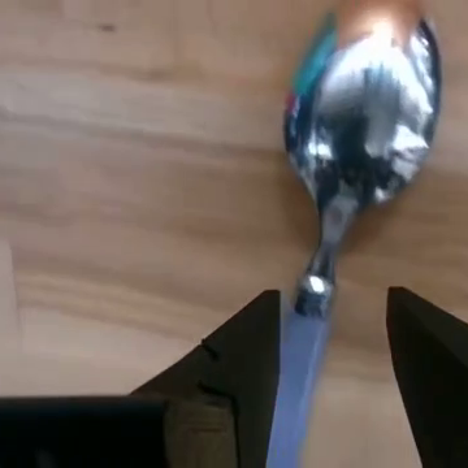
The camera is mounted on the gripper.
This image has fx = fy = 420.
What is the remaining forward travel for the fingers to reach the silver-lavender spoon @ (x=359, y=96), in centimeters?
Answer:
approx. 0.7 centimeters
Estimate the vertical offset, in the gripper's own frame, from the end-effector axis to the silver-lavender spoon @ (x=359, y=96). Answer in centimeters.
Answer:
5.1 centimeters up
